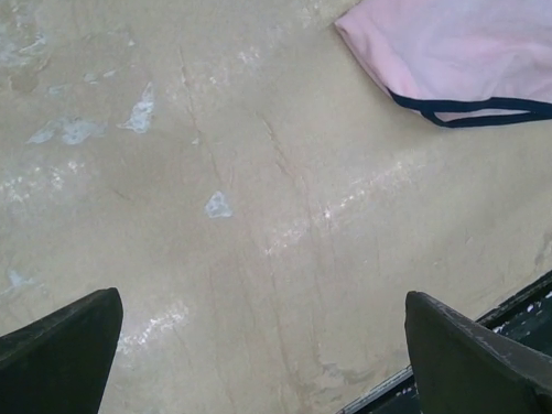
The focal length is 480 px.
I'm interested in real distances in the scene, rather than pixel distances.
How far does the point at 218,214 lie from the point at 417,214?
0.140m

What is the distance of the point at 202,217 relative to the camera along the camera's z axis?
0.975 ft

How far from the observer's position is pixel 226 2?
0.280 meters

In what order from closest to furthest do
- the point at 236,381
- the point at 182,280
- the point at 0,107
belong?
the point at 0,107 → the point at 182,280 → the point at 236,381

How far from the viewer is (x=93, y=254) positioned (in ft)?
0.933

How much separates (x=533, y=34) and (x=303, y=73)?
0.170 metres

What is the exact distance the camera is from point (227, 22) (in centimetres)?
28.2

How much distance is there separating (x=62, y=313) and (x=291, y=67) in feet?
0.717

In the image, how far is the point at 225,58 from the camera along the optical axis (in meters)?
0.285

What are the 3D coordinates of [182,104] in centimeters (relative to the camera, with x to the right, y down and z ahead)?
(-5.5, -6.0, 28.3)

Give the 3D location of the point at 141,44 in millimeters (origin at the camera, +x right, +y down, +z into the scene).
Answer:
(-76, -92, 272)

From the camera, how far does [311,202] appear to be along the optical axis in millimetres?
313

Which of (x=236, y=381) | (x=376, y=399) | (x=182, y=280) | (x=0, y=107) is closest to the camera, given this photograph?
(x=0, y=107)

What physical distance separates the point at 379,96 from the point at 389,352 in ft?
0.609

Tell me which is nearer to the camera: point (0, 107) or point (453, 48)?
point (0, 107)

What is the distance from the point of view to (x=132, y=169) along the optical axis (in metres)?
0.282

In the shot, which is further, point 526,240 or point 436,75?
point 526,240

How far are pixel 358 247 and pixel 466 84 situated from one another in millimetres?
134

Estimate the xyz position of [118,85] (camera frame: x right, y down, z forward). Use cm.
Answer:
(-8.9, -6.9, 27.2)

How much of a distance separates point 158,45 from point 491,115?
0.229 metres

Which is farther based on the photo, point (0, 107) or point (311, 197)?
point (311, 197)

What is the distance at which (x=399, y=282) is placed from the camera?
34.1 centimetres

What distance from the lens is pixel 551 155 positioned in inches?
14.03
